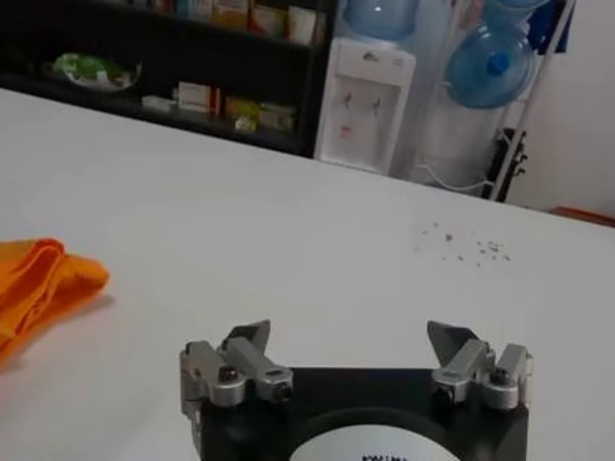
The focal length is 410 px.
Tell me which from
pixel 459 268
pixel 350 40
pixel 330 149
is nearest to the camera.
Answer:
pixel 459 268

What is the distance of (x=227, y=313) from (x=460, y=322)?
0.201 metres

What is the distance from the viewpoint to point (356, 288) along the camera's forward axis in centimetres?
37.8

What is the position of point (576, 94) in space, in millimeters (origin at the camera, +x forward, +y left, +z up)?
(1661, -1138, 575)

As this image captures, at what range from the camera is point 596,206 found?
1867 millimetres

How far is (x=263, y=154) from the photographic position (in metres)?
0.629

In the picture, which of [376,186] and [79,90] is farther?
[79,90]

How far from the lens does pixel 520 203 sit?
6.376 ft

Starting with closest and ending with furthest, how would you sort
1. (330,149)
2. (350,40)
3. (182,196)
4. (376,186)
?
(182,196)
(376,186)
(350,40)
(330,149)

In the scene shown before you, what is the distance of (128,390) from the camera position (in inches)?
10.18

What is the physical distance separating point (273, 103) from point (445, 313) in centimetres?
164.4

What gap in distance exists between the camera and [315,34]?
4.980 feet

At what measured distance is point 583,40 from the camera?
156.7 cm

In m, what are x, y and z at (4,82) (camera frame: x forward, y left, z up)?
(1.814, 1.291, 0.633)

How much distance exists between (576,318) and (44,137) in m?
0.674

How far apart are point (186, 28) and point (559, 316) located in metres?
1.892

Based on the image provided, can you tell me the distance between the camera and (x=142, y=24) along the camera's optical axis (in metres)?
1.848

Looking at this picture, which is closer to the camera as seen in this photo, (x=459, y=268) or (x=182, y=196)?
(x=459, y=268)

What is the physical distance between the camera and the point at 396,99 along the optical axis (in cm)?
146.5

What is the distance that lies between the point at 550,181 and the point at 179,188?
1.883 metres

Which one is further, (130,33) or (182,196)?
(130,33)

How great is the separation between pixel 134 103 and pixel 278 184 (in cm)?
153.7

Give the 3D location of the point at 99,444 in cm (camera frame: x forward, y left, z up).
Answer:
(22.8, 11.3, -11.7)
